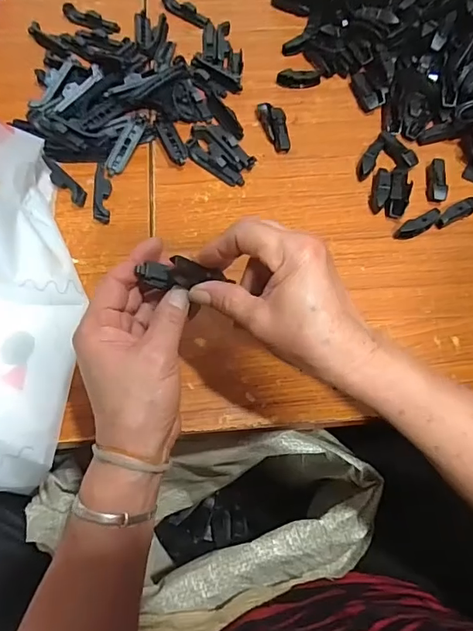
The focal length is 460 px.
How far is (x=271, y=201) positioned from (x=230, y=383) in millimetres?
201

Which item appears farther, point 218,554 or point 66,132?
point 66,132

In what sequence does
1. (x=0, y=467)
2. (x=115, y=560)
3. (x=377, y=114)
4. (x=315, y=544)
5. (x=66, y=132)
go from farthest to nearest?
(x=377, y=114), (x=66, y=132), (x=315, y=544), (x=0, y=467), (x=115, y=560)

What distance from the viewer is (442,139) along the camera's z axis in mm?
523

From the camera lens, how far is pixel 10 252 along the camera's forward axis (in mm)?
391

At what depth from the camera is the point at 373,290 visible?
44.7cm

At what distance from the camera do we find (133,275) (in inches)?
12.78

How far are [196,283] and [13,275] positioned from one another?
0.17 meters

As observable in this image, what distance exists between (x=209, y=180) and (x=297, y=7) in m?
0.30

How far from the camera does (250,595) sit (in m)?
0.42

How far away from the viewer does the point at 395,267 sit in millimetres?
459

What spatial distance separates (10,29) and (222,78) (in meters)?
0.28

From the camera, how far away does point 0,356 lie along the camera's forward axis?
0.41 m

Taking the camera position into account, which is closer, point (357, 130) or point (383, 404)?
point (383, 404)

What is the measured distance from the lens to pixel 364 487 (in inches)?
17.55

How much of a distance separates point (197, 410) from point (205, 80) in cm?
38.0

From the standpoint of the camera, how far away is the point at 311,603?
0.39 m

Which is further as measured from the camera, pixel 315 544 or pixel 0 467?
pixel 315 544

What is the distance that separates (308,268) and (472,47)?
0.44 m

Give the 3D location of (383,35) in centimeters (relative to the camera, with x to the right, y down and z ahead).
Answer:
(17.1, -32.4, 53.5)

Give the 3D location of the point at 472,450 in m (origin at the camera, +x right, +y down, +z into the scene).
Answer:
(0.145, 0.083, 0.284)

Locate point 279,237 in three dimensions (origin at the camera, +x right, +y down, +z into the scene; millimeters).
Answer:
(27, -49, 286)

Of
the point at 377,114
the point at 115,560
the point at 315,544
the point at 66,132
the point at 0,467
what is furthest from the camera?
the point at 377,114
